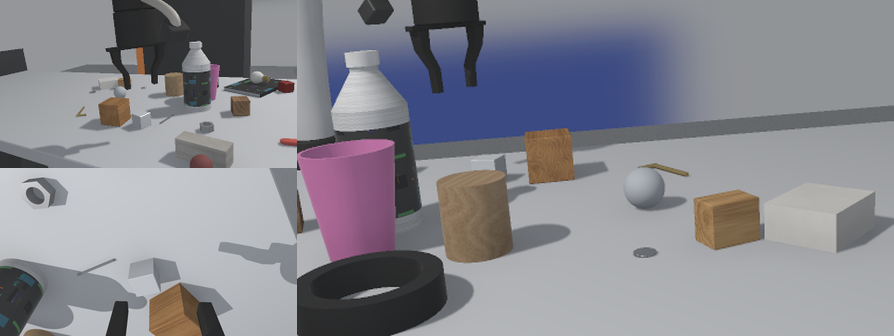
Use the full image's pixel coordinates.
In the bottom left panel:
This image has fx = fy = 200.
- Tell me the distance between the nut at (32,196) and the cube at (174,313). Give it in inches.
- The estimated distance from the cube at (174,313) to the nut at (32,196) is 7.7 in.
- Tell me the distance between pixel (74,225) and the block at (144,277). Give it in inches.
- The estimated distance from the block at (144,277) to pixel (74,225) is 3.8 in.
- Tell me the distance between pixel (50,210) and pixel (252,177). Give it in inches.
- The estimated distance from pixel (252,177) to pixel (50,210) is 8.1 in.
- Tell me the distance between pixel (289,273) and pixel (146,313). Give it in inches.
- The estimated distance from pixel (146,313) to pixel (289,273) is 8.0 in.
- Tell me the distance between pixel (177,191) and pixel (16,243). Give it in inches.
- The estimated distance from pixel (16,243) to pixel (177,191) is 7.7 in.
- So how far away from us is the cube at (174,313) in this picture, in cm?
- The cube at (174,313) appears at a camera distance of 23.7 cm.
